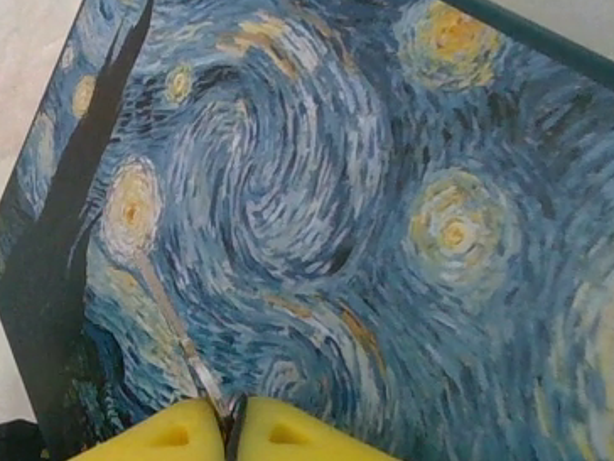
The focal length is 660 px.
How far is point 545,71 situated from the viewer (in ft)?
0.282

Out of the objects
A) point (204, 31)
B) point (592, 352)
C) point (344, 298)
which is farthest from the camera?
point (204, 31)

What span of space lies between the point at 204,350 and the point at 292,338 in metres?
0.020

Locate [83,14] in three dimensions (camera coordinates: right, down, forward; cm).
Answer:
(-5.6, -5.4, 15.7)

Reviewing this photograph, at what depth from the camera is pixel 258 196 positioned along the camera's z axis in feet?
0.376

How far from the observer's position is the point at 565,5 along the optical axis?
15.8 cm

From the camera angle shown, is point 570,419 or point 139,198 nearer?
point 570,419

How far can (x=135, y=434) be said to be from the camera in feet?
0.262

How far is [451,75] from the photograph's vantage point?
9.4 cm

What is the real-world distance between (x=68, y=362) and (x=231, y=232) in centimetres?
5.9

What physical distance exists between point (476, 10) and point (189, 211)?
62 mm

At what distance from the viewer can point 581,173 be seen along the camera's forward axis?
0.082 meters

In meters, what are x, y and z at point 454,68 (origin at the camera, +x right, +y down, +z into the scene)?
(0.020, -0.022, 0.093)

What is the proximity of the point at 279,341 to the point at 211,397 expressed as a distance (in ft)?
0.062

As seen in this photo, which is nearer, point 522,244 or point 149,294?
point 522,244

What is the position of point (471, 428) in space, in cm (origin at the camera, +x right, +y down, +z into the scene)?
(2.0, 2.5, 8.8)

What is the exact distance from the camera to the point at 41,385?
0.154 meters

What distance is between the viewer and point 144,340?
130 mm

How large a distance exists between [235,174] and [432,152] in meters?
0.039

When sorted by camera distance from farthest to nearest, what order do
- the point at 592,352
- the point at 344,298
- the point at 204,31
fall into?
the point at 204,31 → the point at 344,298 → the point at 592,352

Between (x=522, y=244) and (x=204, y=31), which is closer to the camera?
(x=522, y=244)

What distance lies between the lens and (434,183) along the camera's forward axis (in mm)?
94

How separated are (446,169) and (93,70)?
0.095 meters
